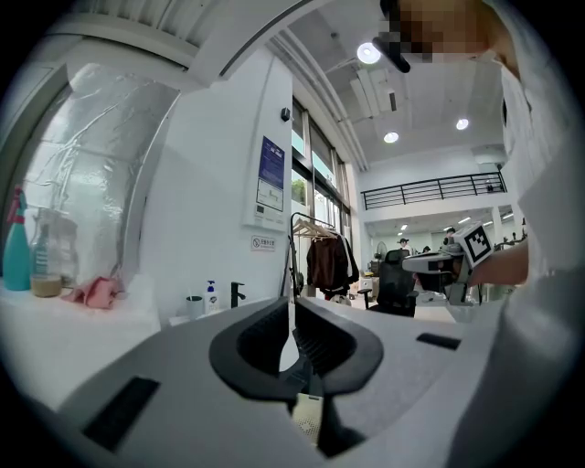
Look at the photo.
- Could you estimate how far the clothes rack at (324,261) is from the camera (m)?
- 1.70 m
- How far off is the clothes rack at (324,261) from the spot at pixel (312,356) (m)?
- 1.71 m
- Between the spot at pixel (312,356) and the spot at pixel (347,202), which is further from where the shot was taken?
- The spot at pixel (347,202)
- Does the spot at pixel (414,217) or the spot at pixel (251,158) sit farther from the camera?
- The spot at pixel (414,217)
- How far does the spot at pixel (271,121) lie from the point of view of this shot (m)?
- 1.18 m
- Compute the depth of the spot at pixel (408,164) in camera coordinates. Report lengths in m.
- 3.94 m
